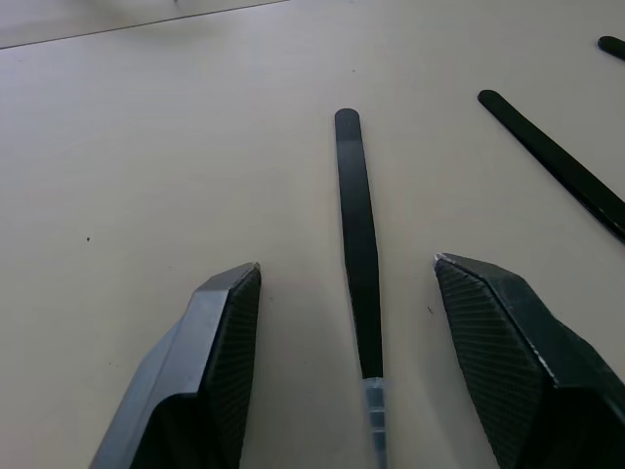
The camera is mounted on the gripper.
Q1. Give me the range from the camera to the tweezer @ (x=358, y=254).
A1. 106 millimeters

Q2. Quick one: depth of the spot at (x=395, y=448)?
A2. 81 millimeters

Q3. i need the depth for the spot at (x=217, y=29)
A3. 185 millimeters

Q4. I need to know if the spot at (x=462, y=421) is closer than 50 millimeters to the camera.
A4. no

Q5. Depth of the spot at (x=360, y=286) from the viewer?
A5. 101 millimeters

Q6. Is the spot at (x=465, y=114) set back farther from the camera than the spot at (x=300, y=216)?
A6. yes

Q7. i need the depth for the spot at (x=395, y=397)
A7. 86 millimeters

